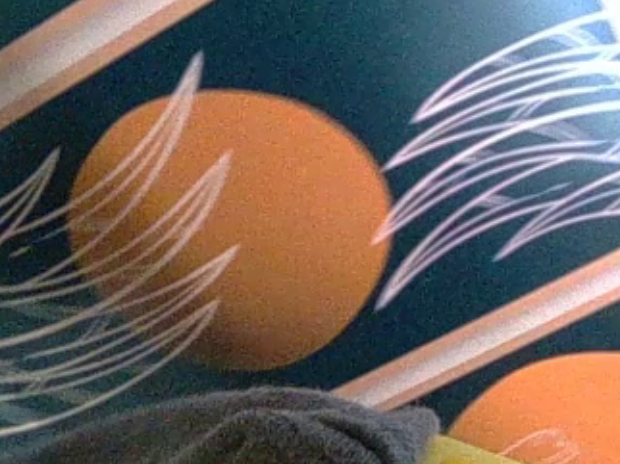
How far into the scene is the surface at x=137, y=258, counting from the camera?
~56.6 cm
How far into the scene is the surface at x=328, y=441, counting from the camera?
~8.4 cm
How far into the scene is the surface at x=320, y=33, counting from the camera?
~48.5 cm
